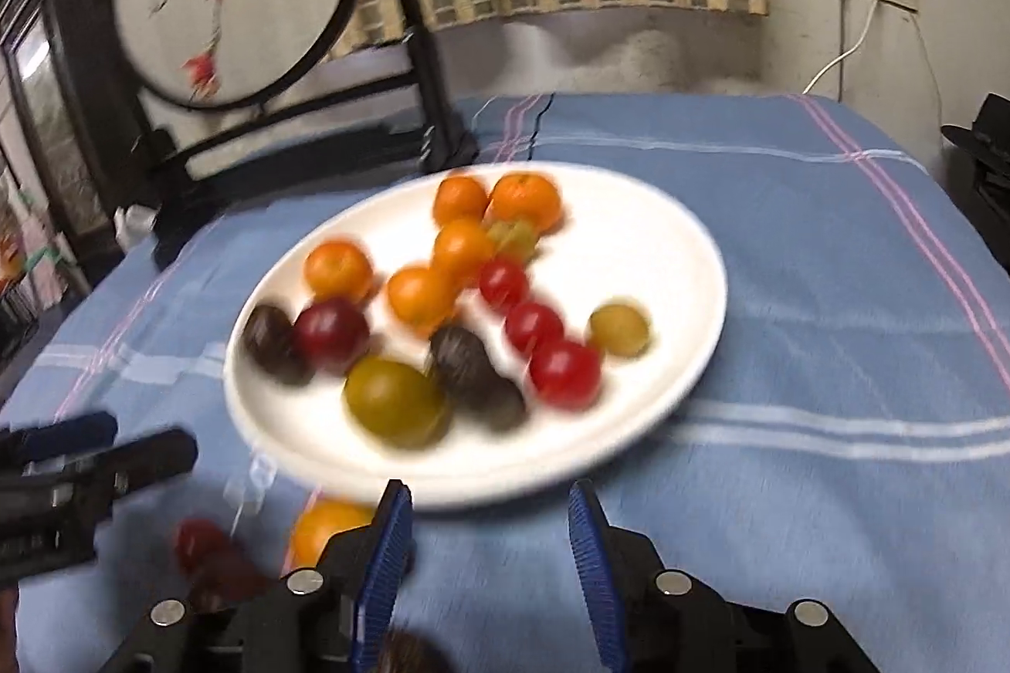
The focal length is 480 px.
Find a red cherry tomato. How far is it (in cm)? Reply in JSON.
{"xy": [564, 371], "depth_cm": 18.0}
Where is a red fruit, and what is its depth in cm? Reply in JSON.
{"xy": [332, 329], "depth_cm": 21.4}
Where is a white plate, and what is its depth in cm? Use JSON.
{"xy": [624, 238], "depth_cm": 26.4}
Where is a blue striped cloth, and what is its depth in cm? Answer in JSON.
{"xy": [881, 444], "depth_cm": 15.1}
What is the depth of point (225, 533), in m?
0.171
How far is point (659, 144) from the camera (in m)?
0.384
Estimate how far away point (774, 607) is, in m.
0.126
